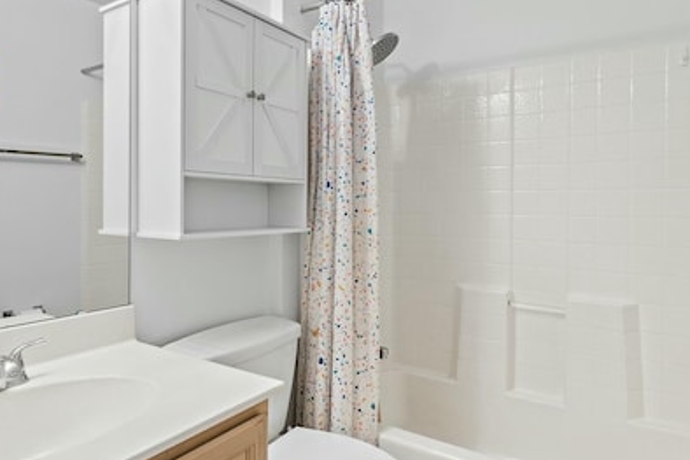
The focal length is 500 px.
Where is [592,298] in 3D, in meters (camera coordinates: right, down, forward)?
(1.01, 0.28, 2.11)

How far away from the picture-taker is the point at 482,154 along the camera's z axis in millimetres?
2335

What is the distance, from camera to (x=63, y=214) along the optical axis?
127cm

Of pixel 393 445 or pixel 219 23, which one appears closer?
pixel 219 23

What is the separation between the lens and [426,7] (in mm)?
2506

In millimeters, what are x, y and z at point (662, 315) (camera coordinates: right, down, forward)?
(1225, 329, 2002)

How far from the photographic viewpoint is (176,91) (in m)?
1.32

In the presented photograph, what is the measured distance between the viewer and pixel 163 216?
135 cm

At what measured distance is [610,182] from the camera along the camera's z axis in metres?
2.08

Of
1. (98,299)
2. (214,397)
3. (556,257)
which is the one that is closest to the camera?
(214,397)

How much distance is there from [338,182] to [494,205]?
34.8 inches

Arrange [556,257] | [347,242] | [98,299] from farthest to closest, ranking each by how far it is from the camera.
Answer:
[556,257]
[347,242]
[98,299]

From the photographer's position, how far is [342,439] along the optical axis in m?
1.64

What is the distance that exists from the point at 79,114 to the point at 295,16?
3.21 ft

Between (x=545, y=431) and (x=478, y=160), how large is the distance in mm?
1204

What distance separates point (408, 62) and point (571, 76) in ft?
2.61

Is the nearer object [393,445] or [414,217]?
[393,445]

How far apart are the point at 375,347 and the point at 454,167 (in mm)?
990

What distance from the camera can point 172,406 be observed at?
986 millimetres

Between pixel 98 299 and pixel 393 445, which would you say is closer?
pixel 98 299

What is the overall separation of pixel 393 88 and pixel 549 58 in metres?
0.75

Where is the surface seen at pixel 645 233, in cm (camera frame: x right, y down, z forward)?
(118, 1, 202)

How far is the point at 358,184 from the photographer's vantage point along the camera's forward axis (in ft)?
6.17
